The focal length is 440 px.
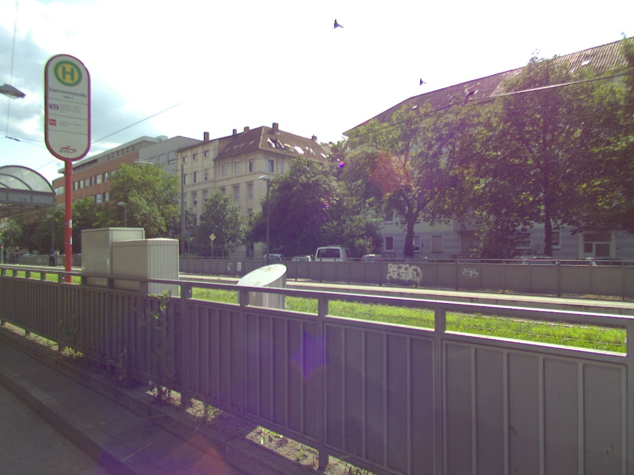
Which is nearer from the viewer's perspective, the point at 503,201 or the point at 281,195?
the point at 503,201

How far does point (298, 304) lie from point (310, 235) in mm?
23635

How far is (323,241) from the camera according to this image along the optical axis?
33.5 m

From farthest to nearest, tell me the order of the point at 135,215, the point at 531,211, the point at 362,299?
1. the point at 135,215
2. the point at 531,211
3. the point at 362,299

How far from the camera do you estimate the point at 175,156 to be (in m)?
73.3

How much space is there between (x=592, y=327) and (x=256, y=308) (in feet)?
23.9

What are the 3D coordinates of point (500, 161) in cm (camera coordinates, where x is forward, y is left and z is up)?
(2353, -970, 392)

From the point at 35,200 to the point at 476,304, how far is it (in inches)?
422

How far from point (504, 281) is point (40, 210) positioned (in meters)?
12.7

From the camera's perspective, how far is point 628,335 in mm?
7580

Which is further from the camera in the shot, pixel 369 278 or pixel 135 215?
pixel 135 215

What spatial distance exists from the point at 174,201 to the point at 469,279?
52.6 metres

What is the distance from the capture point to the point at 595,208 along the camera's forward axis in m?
21.3

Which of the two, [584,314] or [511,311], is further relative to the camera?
[511,311]

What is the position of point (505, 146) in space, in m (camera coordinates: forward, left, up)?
(22.72, -9.63, 4.55)

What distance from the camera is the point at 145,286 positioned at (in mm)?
3785

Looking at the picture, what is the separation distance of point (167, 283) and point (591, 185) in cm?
2262

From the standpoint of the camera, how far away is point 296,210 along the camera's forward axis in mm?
33218

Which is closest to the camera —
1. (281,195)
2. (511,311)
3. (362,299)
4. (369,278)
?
(511,311)

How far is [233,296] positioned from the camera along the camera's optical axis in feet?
48.2

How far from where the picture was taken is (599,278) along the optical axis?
37.2ft

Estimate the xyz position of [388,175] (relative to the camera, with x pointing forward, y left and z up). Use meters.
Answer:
(28.21, -4.58, 3.86)

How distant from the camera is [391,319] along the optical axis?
9336 mm
